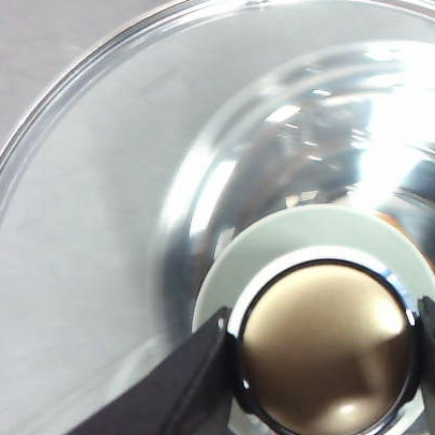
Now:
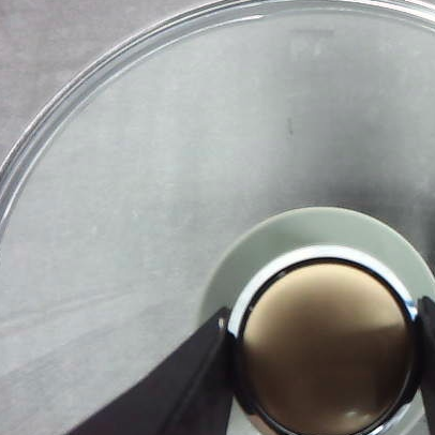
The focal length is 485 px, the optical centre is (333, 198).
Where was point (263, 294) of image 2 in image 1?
moved
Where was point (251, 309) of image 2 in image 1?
moved
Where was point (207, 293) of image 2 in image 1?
moved
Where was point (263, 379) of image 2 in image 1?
moved
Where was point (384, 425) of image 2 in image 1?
moved
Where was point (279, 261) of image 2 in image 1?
moved
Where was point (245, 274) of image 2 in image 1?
moved
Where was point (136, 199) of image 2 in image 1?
out of view
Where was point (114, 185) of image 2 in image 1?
out of view
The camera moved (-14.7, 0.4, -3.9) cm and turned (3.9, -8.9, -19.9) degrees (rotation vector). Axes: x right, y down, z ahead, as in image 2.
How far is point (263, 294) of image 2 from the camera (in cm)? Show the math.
Same point in image 1: it moved, so can't triangulate
Estimated depth ≈ 10.9 cm
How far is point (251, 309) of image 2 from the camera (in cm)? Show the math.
Same point in image 1: it moved, so can't triangulate
Estimated depth ≈ 10.8 cm
